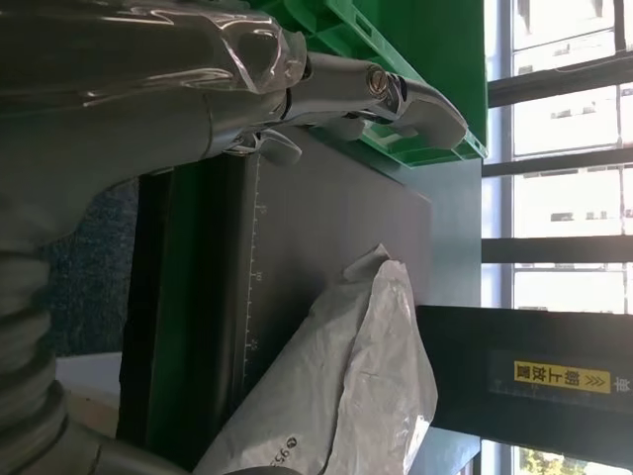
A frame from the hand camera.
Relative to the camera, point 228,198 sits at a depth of 27.3 cm.
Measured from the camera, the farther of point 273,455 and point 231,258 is point 231,258.
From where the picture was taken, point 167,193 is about 26.5 cm away.
